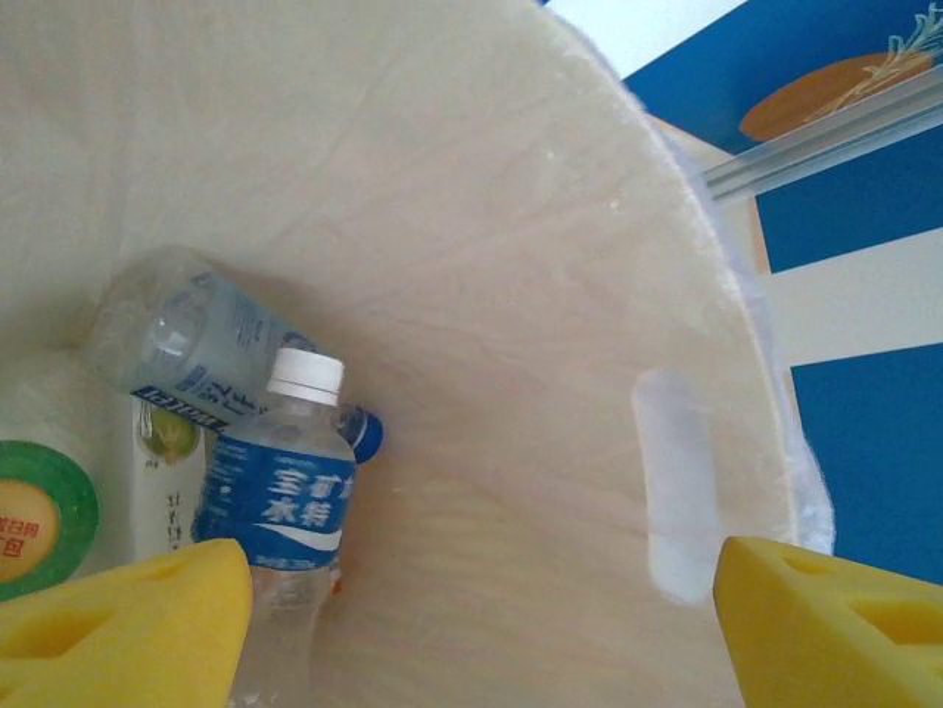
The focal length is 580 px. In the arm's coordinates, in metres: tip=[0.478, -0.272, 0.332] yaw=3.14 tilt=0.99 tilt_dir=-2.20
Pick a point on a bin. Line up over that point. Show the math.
Bin: pixel (430, 177)
Going straight down, the gripper lands at: (136, 546)
Offset right in the picture ≈ 0.044 m
Offset up in the picture ≈ 0.131 m
Picture right, in the arm's axes = (cos(yaw), sin(yaw)) = (cos(3.14), sin(3.14)) = (-1.000, 0.002)
Picture up, in the arm's axes = (-sin(yaw), cos(yaw)) = (-0.002, -1.000)
Move = offset right × picture right + offset up × picture up = 0.044 × (-1.000, 0.002) + 0.131 × (-0.002, -1.000) = (-0.044, -0.131) m
Target = tip + move = (0.478, -0.272) + (-0.044, -0.131) = (0.434, -0.403) m
Length of the move = √((-0.044)² + (-0.131)²) = 0.138 m
Lined up to begin with (within 0.02 m)? 0.138 ≥ 0.02, so no
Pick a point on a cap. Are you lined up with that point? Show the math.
Cap: pixel (302, 375)
Going straight down, the gripper lands at: (136, 546)
Offset right in the picture ≈ 0.035 m
Offset up in the picture ≈ 0.070 m
Picture right, in the arm's axes = (cos(yaw), sin(yaw)) = (cos(3.14), sin(3.14)) = (-1.000, 0.002)
Picture up, in the arm's axes = (-sin(yaw), cos(yaw)) = (-0.002, -1.000)
Move = offset right × picture right + offset up × picture up = 0.035 × (-1.000, 0.002) + 0.070 × (-0.002, -1.000) = (-0.035, -0.070) m
Target = tip + move = (0.478, -0.272) + (-0.035, -0.070) = (0.443, -0.342) m
Length of the move = √((-0.035)² + (-0.070)²) = 0.078 m
Lined up (within 0.02 m)? 0.078 ≥ 0.02, so no
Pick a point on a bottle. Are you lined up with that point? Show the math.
Bottle: pixel (181, 339)
Going straight down, the gripper lands at: (136, 546)
Offset right in the picture ≈ -0.007 m, after correcting for the viewing angle (in raw pixels, the point is right of the landing spot)
Offset up in the picture ≈ 0.085 m
Picture right, in the arm's axes = (cos(yaw), sin(yaw)) = (cos(3.14), sin(3.14)) = (-1.000, 0.002)
Picture up, in the arm's axes = (-sin(yaw), cos(yaw)) = (-0.002, -1.000)
Move = offset right × picture right + offset up × picture up = -0.007 × (-1.000, 0.002) + 0.085 × (-0.002, -1.000) = (0.007, -0.085) m
Target = tip + move = (0.478, -0.272) + (0.007, -0.085) = (0.485, -0.357) m
Length of the move = √(0.007² + (-0.085)²) = 0.085 m
Lined up (within 0.02 m)? 0.085 ≥ 0.02, so no
